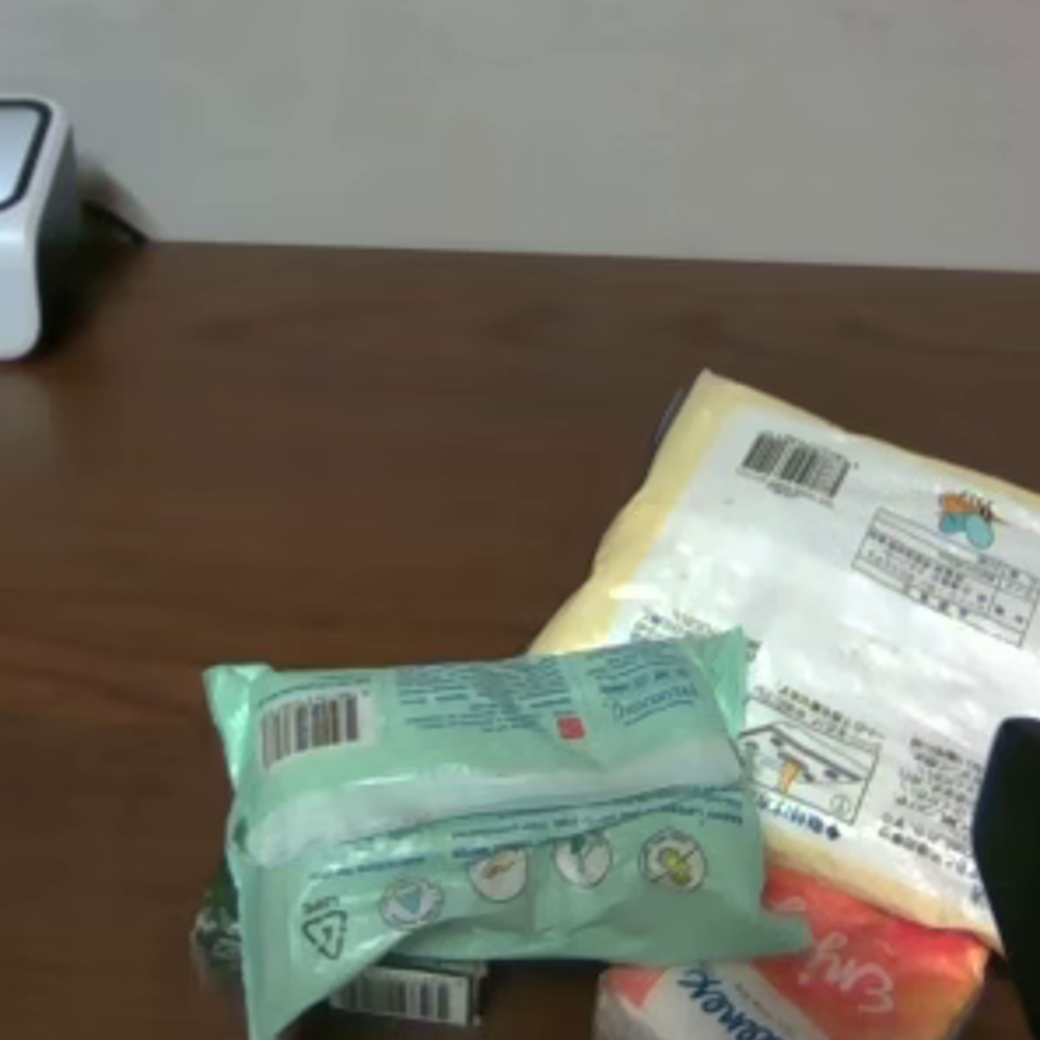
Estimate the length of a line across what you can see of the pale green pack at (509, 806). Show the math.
True size ~ 10.8 cm
Endpoints: (230, 861), (739, 762)
Size in the image = sqrt((739 - 230)**2 + (861 - 762)**2) = 519 px
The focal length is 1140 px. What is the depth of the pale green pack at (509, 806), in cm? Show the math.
Depth = focal length * true size / size in the image = 1140 * 10.8 / 519 = 23.7 cm
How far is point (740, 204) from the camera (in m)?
0.599
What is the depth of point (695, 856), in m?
0.221
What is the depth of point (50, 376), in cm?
50.5
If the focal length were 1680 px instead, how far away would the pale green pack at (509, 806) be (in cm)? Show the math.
Depth = focal length * true size / size in the image = 1680 * 10.8 / 519 = 35.0 cm
